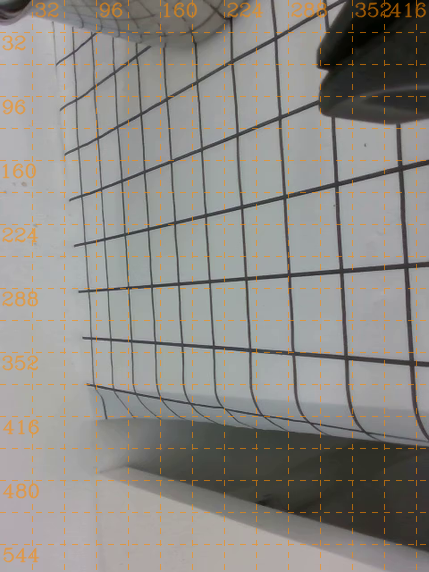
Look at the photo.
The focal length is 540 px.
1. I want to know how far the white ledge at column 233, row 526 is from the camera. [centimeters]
Approx. 39.4 cm
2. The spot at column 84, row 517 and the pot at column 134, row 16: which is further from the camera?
The spot at column 84, row 517
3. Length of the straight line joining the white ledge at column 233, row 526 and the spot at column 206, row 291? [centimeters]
Approx. 17.2 cm
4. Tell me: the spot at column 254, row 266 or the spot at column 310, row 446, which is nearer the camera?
The spot at column 254, row 266
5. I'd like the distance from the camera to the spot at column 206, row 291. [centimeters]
Approx. 40.6 cm
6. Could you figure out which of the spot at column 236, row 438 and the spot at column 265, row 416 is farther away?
The spot at column 236, row 438
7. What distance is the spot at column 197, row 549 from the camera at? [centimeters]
Approx. 42.9 cm
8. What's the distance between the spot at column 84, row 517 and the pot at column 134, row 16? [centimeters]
Approx. 46.1 cm
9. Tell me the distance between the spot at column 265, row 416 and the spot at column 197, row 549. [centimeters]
Approx. 13.7 cm
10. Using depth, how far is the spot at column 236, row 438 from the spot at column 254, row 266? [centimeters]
Approx. 37.8 cm
